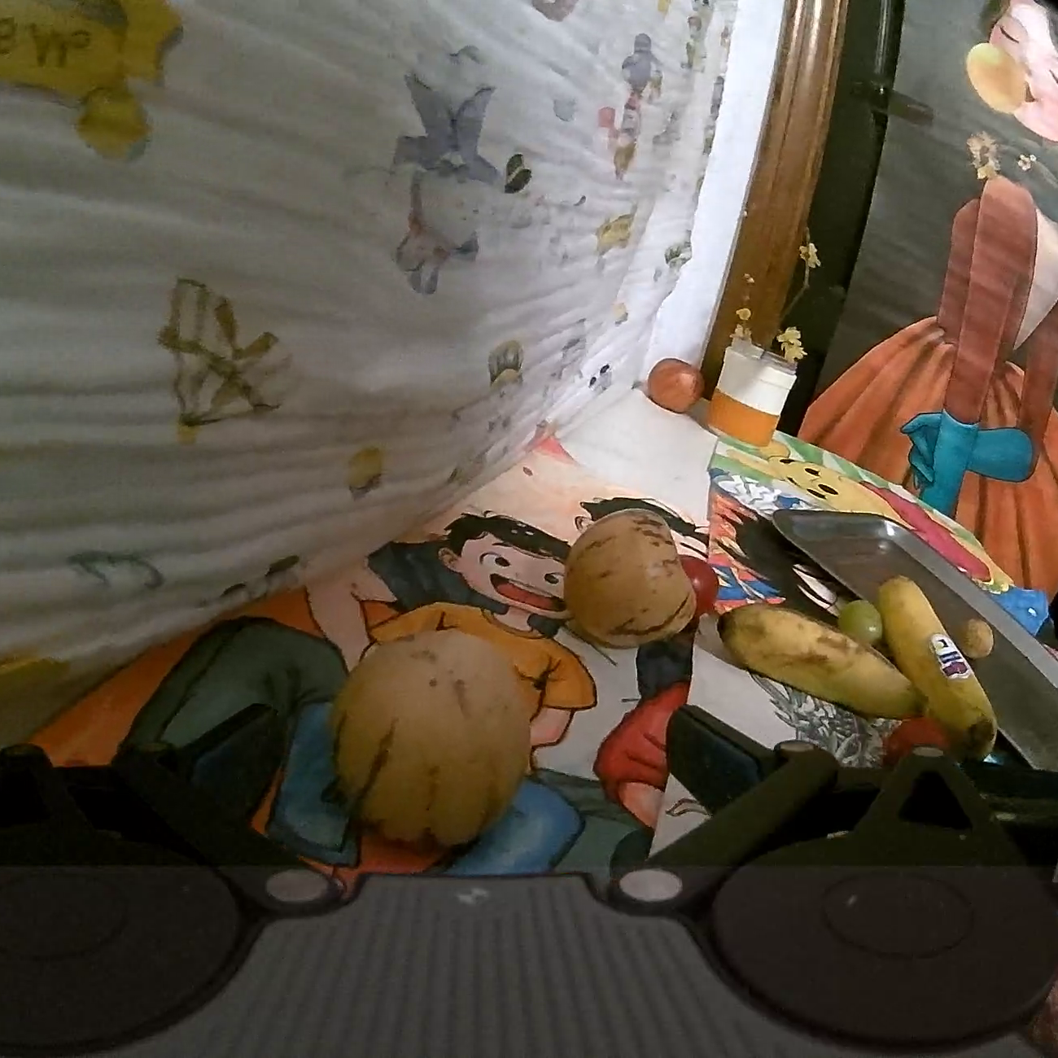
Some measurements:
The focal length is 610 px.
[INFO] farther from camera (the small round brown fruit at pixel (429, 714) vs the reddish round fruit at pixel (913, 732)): the reddish round fruit
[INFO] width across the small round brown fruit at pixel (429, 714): 4.5 centimetres
